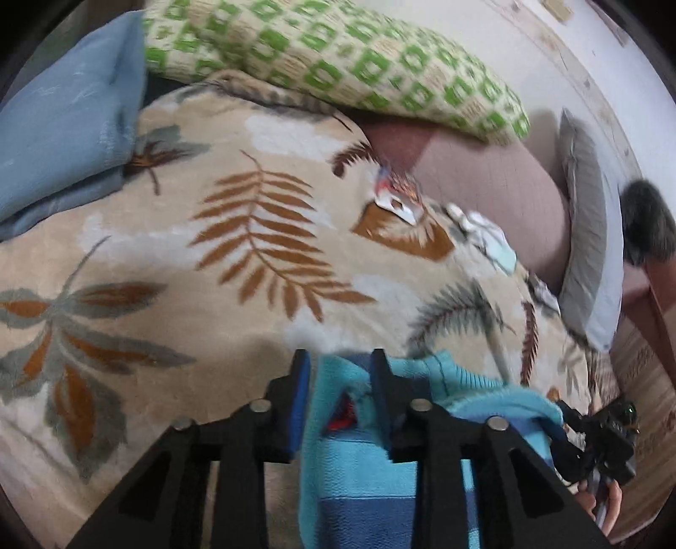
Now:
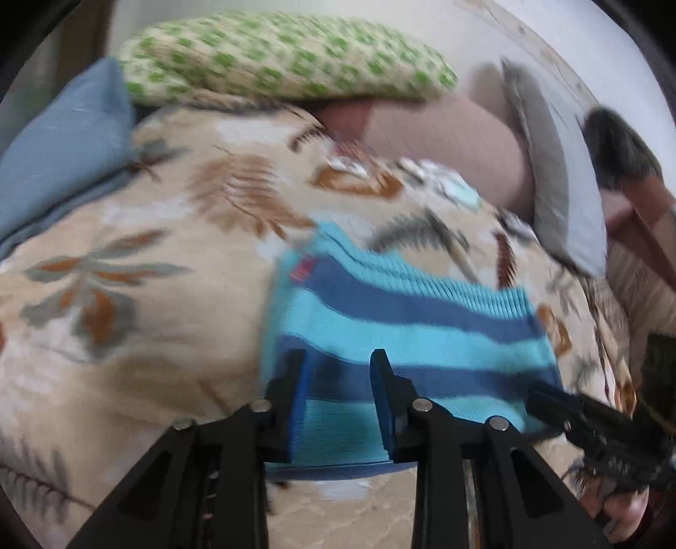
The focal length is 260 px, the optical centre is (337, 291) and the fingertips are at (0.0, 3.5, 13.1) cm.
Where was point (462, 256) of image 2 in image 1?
[499, 343]
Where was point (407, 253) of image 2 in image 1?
[449, 340]
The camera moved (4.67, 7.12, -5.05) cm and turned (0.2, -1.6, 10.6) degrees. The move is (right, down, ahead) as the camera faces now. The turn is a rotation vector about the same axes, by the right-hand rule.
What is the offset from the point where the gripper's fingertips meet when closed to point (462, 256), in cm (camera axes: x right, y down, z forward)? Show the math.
Match in image 1: (499, 343)
Lens distortion: too large to triangulate
Estimated depth ≈ 30.2 cm
Right of the camera ≈ 15.9 cm
Down from the camera ≈ -4.4 cm
From the fingertips = (right, down, depth) − fingertips = (15.9, -4.4, 30.2) − (0.0, 3.5, 13.1) = (15.9, -7.9, 17.1) cm
Between the fingers? no
